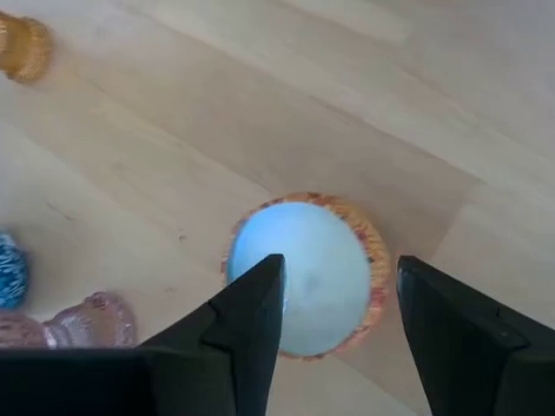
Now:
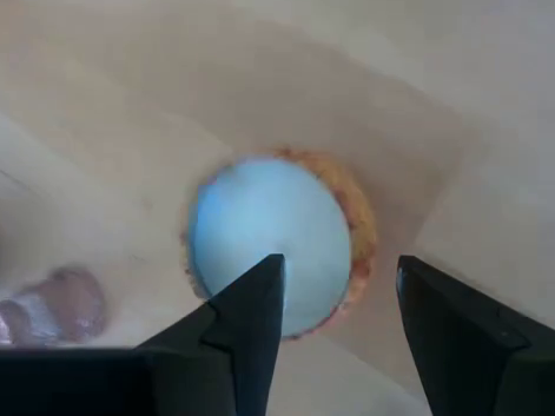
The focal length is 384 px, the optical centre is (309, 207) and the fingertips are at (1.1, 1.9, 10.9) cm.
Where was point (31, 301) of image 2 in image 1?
[69, 321]
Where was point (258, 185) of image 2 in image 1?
[294, 225]
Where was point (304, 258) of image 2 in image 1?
[329, 286]
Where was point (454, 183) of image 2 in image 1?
[455, 226]
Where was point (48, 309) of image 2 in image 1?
[85, 329]
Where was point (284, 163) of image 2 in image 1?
[314, 206]
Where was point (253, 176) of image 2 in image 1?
[287, 215]
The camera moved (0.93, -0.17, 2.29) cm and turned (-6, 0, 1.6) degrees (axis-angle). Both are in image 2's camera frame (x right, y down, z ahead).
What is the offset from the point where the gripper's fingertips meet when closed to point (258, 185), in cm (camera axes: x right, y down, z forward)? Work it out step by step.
In image 1: (294, 225)
Lens distortion: small
With the camera's turn undone = (294, 225) rotated by (6, 0, -1.6) degrees = (294, 185)
Disparity in x = 294 - 258 = 36 px
Pixels from centre = 294 - 309 = -15 px
Depth = (focal length × move right - pixels from centre × move ahead) / disparity = (384 × 0.93 - (-15) × 2.29) / 36 = (357.12 - (-34.35)) / 36 = 391.47 / 36 = 10.9 cm
Right of the camera = (x - centre x) × depth / focal length = (258 - 309) × 10.9 / 384 = -1.4 cm
Down from the camera = (y - centre y) × depth / focal length = (185 - 207) × 10.9 / 384 = -0.6 cm
From the fingertips = (right, down, depth) - fingertips = (-1.4, -0.6, 10.9) - (1.1, 1.9, 10.9) = (-2.5, -2.5, 0.0) cm
Would the fingertips close on that exact spot? no
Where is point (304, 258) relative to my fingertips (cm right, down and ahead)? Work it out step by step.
In image 1: (329, 286)
Lens distortion: small
With the camera's turn undone = (329, 286) rotated by (6, 0, -1.6) degrees = (330, 244)
Disparity in x = 330 - 304 = 26 px
Pixels from centre = 330 - 309 = 21 px
Depth = (focal length × move right - pixels from centre × move ahead) / disparity = (384 × 0.93 - 21 × 2.29) / 26 = (357.12 - 48.09) / 26 = 309.03 / 26 = 11.9 cm
Right of the camera = (x - centre x) × depth / focal length = (304 - 309) × 11.9 / 384 = -0.2 cm
Down from the camera = (y - centre y) × depth / focal length = (258 - 207) × 11.9 / 384 = 1.6 cm
From the fingertips = (right, down, depth) - fingertips = (-0.2, 1.6, 11.9) - (1.1, 1.9, 10.9) = (-1.3, -0.3, 1.0) cm
Would the fingertips close on that exact spot? maybe
